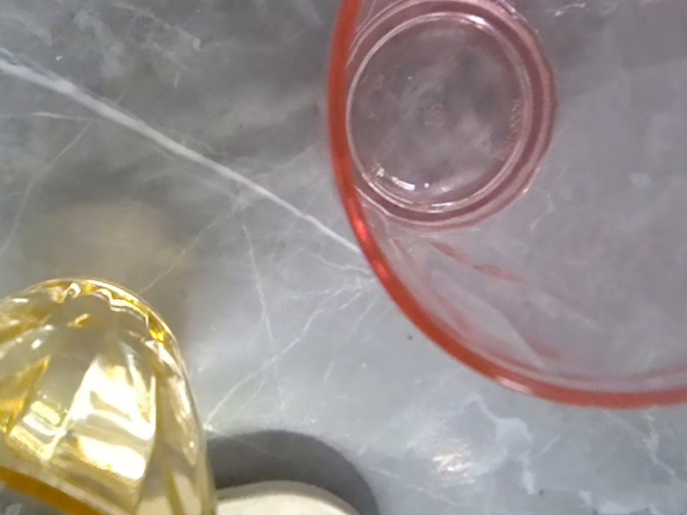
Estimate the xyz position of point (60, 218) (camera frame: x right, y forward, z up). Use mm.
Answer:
(-89, 156, 12)

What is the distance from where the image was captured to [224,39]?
15.5 cm

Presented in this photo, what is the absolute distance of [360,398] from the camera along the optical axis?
0.602 ft

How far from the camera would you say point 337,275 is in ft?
0.573

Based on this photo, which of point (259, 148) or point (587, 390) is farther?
point (587, 390)

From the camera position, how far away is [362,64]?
0.536 ft

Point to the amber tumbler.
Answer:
(57, 375)

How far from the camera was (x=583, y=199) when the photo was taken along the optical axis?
18.2 cm

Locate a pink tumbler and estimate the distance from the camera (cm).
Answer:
(659, 108), 18.1 cm

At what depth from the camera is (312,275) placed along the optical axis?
0.569ft

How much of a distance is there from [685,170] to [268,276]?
0.123 meters

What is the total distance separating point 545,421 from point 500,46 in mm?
110

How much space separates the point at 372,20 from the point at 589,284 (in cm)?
9.9

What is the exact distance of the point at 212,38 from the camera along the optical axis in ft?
0.507

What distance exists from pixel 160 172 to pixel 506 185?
10.3cm

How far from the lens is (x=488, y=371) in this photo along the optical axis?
18.8cm

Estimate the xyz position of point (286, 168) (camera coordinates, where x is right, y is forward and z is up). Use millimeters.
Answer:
(-18, 166, 26)

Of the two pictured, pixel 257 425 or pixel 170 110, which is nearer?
pixel 170 110
